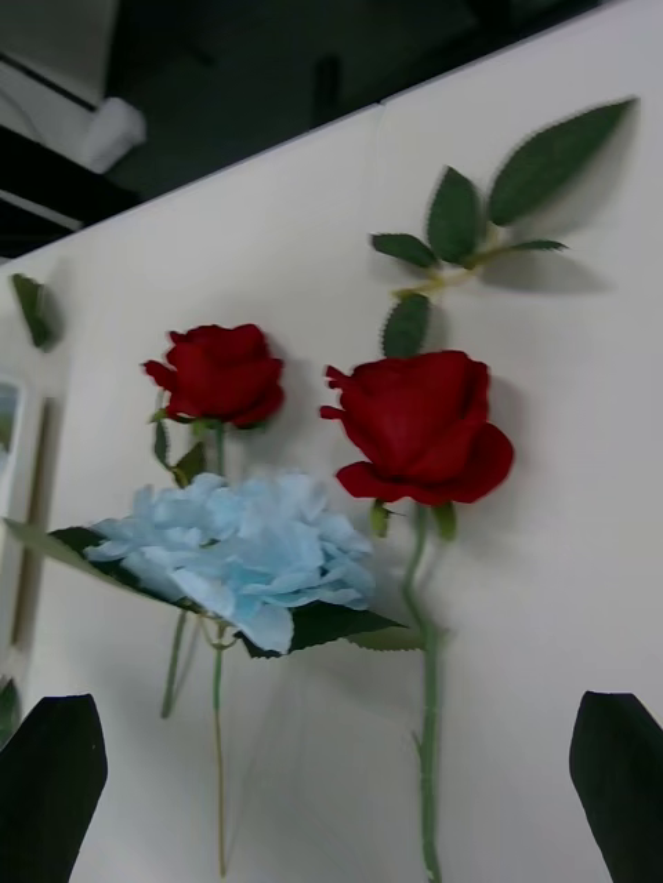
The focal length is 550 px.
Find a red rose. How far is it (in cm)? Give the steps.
Pixel: (428, 428)
Edges: (407, 359), (426, 504)
Size in pixels = sqrt((426 - 407)^2 + (504 - 359)^2) = 146 px
Actual size ≈ 6.9 cm
Depth = focal length * actual size / size in pixels = 550 * 6.9 / 146 = 26.0 cm
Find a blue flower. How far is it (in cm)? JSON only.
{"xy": [249, 556], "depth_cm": 26.1}
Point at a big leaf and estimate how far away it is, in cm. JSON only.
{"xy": [542, 167], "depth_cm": 25.2}
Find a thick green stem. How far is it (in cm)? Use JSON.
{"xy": [427, 749], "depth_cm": 27.5}
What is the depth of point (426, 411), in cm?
23.7
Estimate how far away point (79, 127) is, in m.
2.25
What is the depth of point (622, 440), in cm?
23.2
